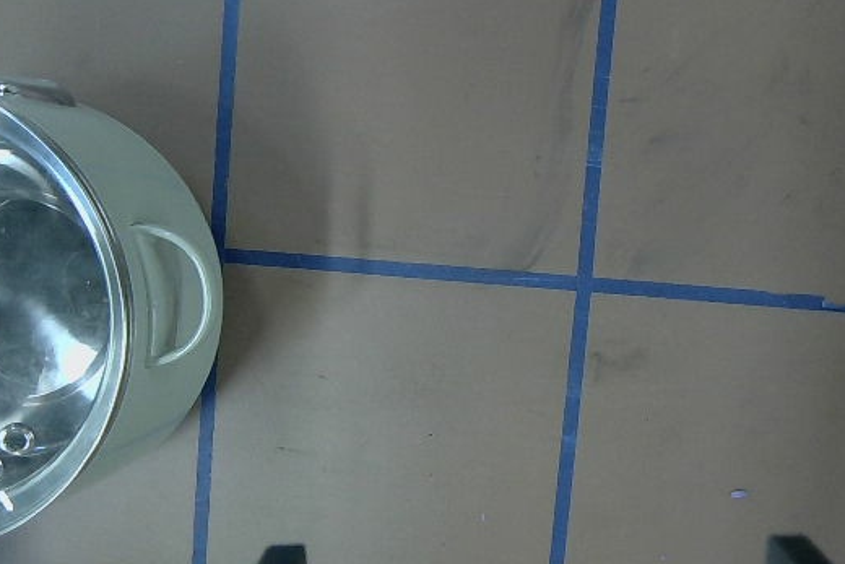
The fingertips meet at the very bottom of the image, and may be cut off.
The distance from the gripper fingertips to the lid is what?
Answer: 425 millimeters
